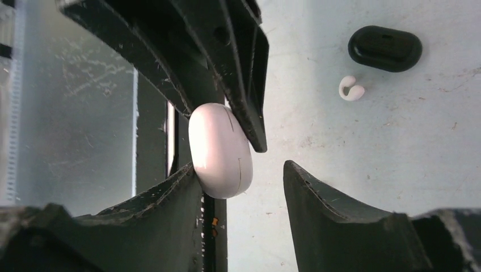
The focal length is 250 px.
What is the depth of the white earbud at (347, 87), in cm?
27.0
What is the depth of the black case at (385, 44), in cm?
23.2
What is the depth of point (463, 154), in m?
0.22
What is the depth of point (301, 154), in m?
0.28
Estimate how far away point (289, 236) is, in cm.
28.1
